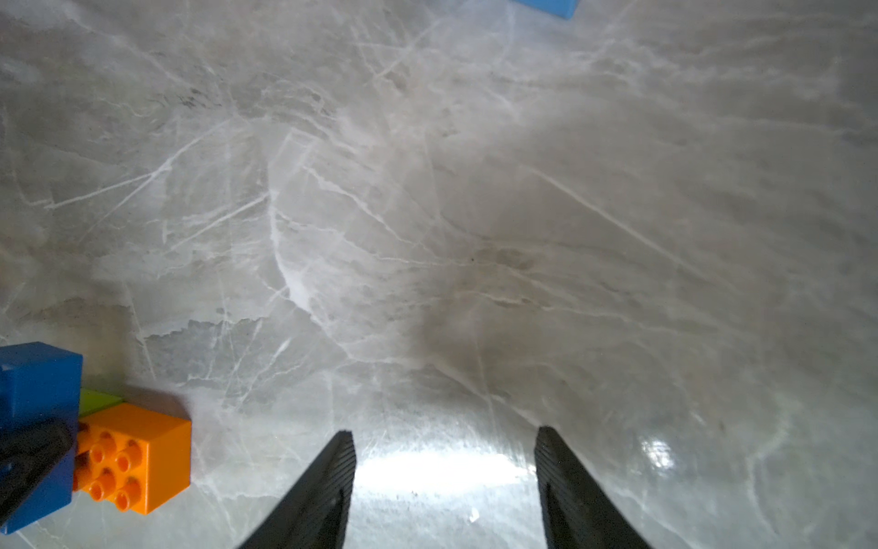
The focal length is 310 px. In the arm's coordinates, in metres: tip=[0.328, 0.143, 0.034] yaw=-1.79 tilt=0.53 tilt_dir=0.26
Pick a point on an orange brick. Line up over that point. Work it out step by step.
Orange brick: pixel (135, 443)
Where the gripper would land: (456, 412)
Error right in the image ≈ -0.143 m
Error up in the image ≈ -0.022 m
Image right, in the arm's axes = (cos(yaw), sin(yaw)) = (cos(-1.79), sin(-1.79)) = (-0.217, -0.976)
Image up, in the arm's axes = (-sin(yaw), cos(yaw)) = (0.976, -0.217)
Move = error right * image right + error up * image up = -0.143 * (-0.217, -0.976) + (-0.022) * (0.976, -0.217) = (0.010, 0.144) m
Target = tip + move = (0.328, 0.143) + (0.010, 0.144) = (0.338, 0.287) m
Distance to move = sqrt(0.010^2 + 0.144^2) = 0.144 m
Lined up before moving (within 0.02 m)? 0.144 >= 0.02, so no
